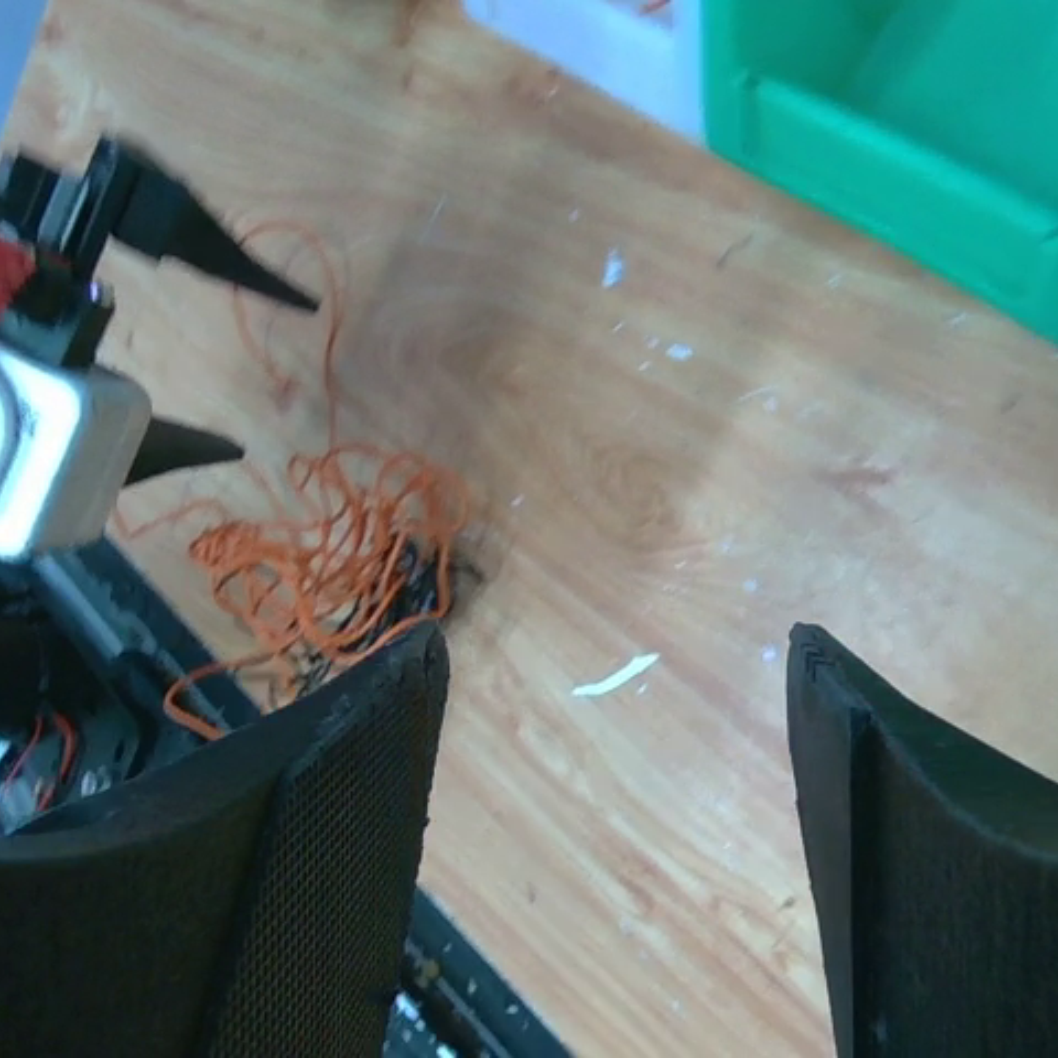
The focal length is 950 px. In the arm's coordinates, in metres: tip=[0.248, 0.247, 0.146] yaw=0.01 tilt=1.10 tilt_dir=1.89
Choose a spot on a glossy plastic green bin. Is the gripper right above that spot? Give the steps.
Glossy plastic green bin: pixel (959, 120)
Where the gripper would land: (882, 657)
Offset right in the image: about 0.029 m
Offset up in the image: about 0.149 m
Image right, in the arm's axes = (cos(yaw), sin(yaw)) = (cos(0.01), sin(0.01)) = (1.000, 0.010)
Image up, in the arm's axes = (-sin(yaw), cos(yaw)) = (-0.010, 1.000)
Move = offset right * image right + offset up * image up = 0.029 * (1.000, 0.010) + 0.149 * (-0.010, 1.000) = (0.028, 0.149) m
Goal = tip + move = (0.248, 0.247) + (0.028, 0.149) = (0.276, 0.396) m
Length of the move = sqrt(0.028^2 + 0.149^2) = 0.152 m
Lined up (within 0.02 m)? 0.152 >= 0.02, so no
